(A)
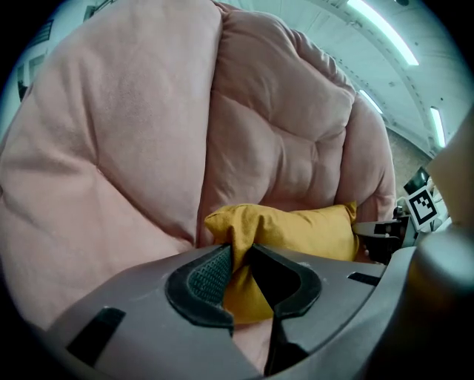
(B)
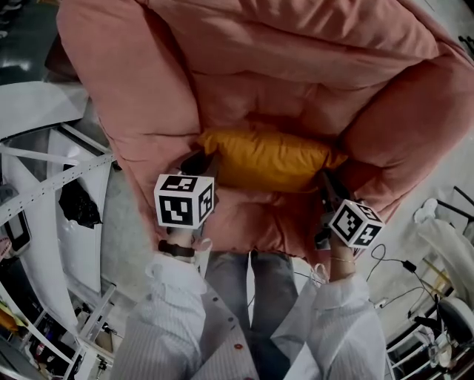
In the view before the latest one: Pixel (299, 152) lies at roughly 19.3 cm from the camera.
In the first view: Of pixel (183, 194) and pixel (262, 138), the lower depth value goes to pixel (183, 194).
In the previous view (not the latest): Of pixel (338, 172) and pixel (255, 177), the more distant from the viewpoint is pixel (338, 172).
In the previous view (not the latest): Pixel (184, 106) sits 7.9 cm from the camera.
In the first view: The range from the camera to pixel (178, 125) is 8.0 cm.
